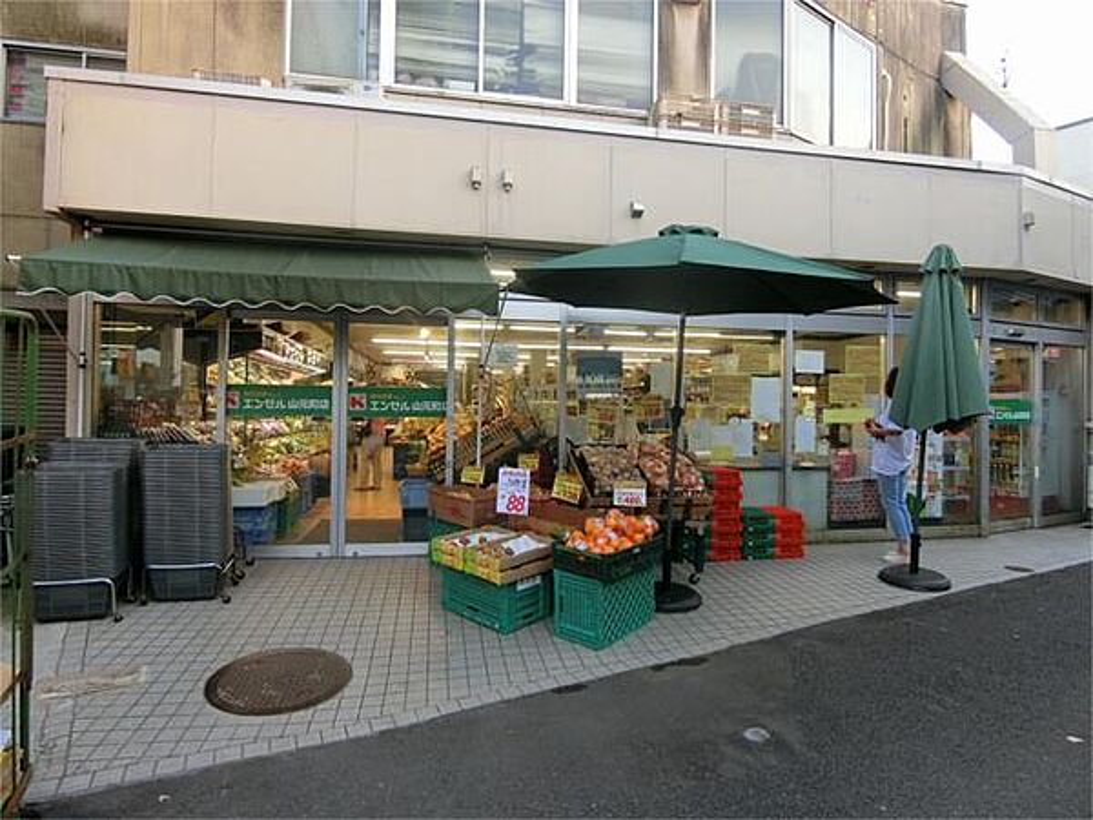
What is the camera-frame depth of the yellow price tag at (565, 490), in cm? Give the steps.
Opposite edges: (553, 482), (584, 491)
Real span across the view: about 29.1 cm
Span in the image = sqrt((584 - 553)^2 + (491 - 482)^2) = 32 px
Focal length: about 660 px
Distance from the camera = focal length * real span / span in the image = 660 * 29.1 / 32 = 600.2 cm
